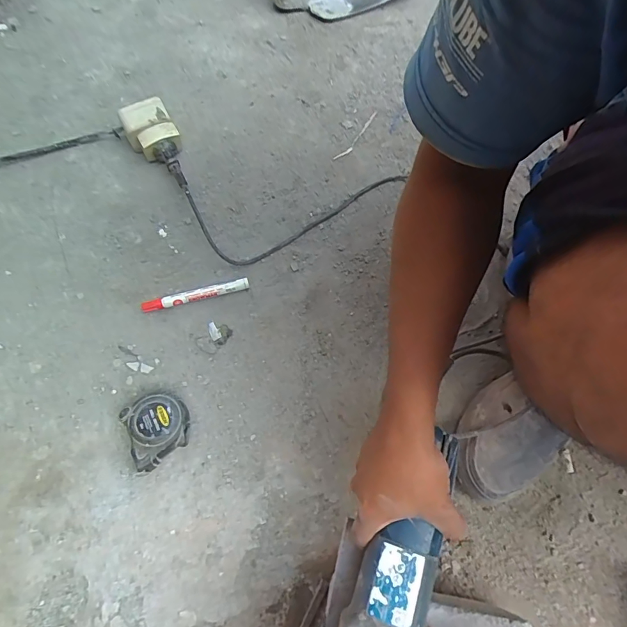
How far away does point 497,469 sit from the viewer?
0.490 meters

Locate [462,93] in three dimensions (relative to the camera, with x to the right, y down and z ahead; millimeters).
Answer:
(93, -137, 263)

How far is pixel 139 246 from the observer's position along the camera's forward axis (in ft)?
2.038

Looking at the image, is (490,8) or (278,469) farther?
(278,469)

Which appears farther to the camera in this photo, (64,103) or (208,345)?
(64,103)

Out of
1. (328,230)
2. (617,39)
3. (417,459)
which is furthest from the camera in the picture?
(328,230)

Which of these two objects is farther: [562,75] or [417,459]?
[417,459]

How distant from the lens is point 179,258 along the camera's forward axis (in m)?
0.624

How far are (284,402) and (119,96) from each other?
22.94 inches

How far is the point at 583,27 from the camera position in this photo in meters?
0.203

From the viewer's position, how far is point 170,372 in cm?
56.1

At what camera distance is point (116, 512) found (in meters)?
0.483

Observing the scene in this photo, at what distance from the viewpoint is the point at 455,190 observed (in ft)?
1.103

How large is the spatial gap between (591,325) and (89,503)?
20.81 inches

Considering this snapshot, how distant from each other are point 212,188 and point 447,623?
63.3 cm

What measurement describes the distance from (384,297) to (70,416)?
1.461ft

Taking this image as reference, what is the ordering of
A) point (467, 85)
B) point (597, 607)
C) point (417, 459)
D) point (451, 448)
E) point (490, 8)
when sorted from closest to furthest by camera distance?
point (490, 8) → point (467, 85) → point (417, 459) → point (451, 448) → point (597, 607)

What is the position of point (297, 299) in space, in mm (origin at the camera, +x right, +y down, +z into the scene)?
(-24, -20, 618)

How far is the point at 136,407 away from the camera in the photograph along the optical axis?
501 mm

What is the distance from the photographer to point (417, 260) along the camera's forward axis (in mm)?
345

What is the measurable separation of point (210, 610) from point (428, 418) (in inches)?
12.93

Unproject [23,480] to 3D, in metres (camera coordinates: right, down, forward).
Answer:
(-0.337, 0.194, 0.491)

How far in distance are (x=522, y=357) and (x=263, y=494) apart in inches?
14.42
